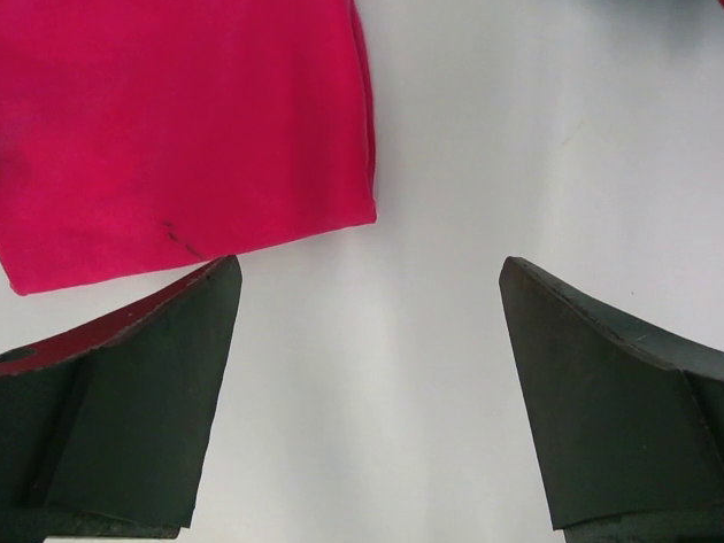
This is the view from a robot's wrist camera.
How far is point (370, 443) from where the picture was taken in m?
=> 0.323m
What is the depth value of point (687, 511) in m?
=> 0.065m
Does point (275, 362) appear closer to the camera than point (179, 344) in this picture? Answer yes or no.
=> no
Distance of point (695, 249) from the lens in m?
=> 0.321m
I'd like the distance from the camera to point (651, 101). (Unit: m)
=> 0.304m
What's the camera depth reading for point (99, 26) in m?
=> 0.247m
